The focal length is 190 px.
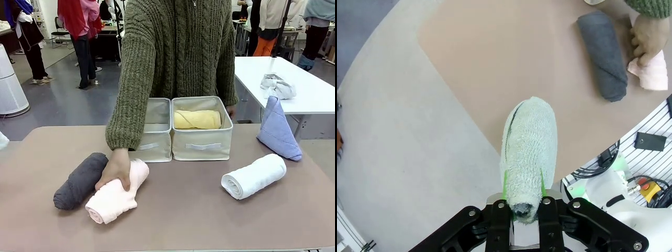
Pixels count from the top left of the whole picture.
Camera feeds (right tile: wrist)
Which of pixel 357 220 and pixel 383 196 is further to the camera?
pixel 357 220

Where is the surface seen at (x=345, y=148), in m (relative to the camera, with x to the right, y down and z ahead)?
(-1.992, 0.261, 1.792)

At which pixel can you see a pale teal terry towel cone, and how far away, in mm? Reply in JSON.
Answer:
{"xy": [529, 152], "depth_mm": 142}

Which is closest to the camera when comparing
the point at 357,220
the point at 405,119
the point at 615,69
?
the point at 615,69

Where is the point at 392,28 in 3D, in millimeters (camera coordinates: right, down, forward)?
(-1009, -903, 1354)

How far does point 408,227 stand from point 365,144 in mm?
1062

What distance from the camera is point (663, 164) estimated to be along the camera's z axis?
570 millimetres

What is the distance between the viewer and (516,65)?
453 mm

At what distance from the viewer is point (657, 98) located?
0.403 meters

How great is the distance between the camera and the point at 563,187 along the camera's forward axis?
634 mm

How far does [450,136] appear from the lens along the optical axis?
147.2 cm

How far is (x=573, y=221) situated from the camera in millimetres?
95

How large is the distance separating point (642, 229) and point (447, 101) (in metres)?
1.410

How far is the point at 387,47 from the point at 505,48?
152.4 cm

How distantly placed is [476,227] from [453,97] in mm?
1383

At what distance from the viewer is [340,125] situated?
173.4cm

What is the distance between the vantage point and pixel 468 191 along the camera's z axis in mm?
1569

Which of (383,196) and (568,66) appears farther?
(383,196)
